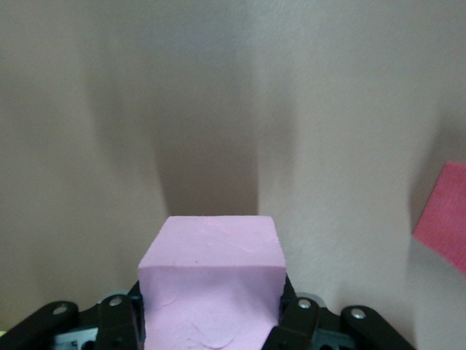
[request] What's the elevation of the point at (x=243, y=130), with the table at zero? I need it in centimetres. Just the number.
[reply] 0.0
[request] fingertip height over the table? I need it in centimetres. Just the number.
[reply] 5.9
